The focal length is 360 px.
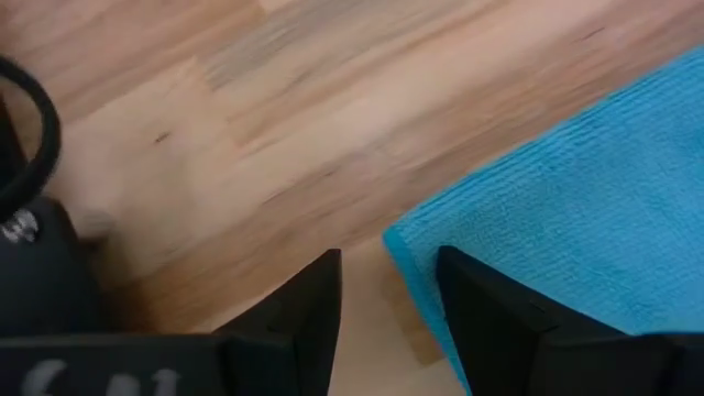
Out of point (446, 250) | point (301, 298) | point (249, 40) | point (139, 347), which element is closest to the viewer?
point (139, 347)

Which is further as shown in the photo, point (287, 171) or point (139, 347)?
point (287, 171)

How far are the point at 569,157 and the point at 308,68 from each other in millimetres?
88

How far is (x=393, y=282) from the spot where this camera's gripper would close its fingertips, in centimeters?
0.7

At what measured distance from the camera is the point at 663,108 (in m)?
0.105

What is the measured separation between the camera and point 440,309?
0.354 ft

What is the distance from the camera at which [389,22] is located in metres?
0.118

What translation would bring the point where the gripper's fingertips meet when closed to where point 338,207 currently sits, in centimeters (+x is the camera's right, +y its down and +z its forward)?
(-1.6, -1.7, 0.6)

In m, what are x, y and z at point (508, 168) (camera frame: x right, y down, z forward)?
(0.047, -0.010, 0.109)

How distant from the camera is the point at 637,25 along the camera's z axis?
0.357ft

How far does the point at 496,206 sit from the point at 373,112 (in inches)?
1.92

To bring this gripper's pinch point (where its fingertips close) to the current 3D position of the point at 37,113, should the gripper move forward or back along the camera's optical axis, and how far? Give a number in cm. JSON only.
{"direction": "forward", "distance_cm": 2.0}

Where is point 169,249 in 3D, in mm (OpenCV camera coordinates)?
(-63, 16, 121)

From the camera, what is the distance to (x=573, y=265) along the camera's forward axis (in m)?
0.105

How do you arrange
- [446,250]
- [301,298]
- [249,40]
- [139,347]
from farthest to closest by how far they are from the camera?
[249,40] > [446,250] > [301,298] > [139,347]

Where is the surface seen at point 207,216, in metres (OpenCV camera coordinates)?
(-0.050, 0.005, 0.120)

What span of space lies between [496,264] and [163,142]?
4.66 inches

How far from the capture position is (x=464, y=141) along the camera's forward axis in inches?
4.42

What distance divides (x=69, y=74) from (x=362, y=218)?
0.399 ft

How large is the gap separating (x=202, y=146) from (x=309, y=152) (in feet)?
0.124

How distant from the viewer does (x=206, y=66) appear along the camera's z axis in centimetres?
12.5

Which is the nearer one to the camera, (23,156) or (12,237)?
(12,237)

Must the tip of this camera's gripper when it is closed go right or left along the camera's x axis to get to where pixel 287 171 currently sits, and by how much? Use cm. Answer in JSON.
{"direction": "left", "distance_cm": 3.3}

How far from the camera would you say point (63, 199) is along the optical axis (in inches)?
5.00

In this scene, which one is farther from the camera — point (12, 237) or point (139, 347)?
point (12, 237)

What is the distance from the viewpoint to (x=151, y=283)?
4.76 inches

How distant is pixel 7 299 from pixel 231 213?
6.7cm
